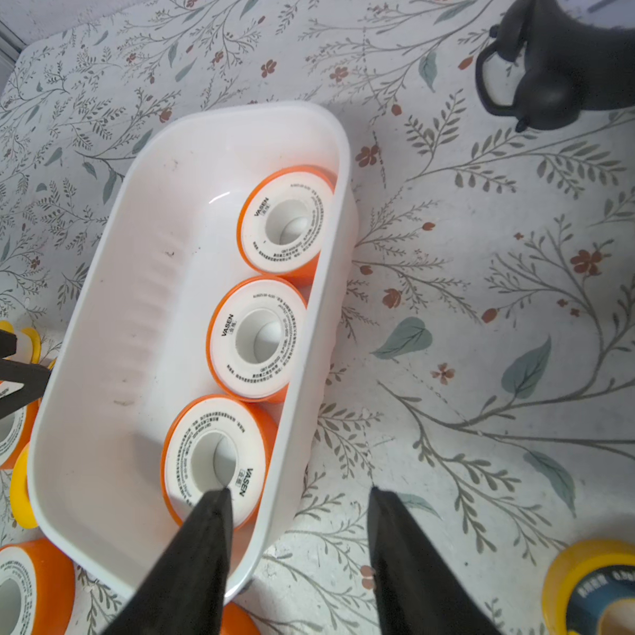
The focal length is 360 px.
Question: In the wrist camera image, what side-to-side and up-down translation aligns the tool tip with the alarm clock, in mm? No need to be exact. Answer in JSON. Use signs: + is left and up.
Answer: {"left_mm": -152, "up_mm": 115}

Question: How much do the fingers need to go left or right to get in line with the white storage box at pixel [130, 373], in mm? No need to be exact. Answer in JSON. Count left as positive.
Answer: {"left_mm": 122}

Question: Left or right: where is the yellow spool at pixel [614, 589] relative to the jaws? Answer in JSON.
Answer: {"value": "right"}

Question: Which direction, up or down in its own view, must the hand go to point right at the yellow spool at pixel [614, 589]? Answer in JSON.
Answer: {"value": "down"}

